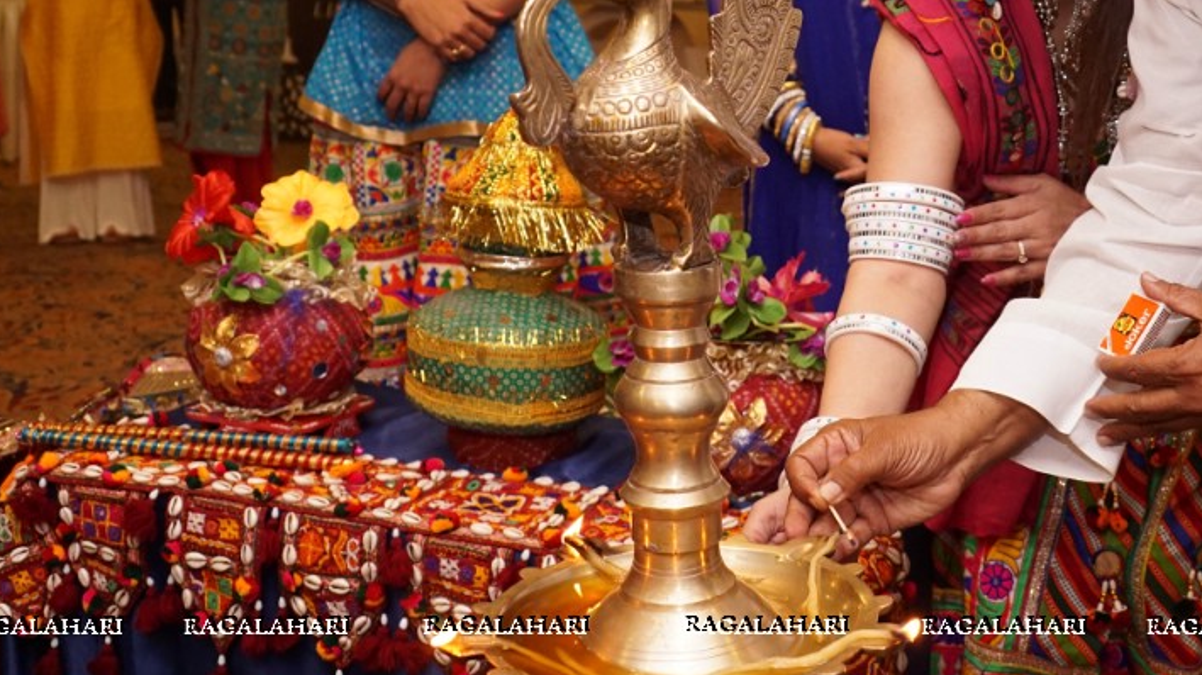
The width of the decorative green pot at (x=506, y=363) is 0.19 metres.
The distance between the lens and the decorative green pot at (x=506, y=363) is 2.15 metres.
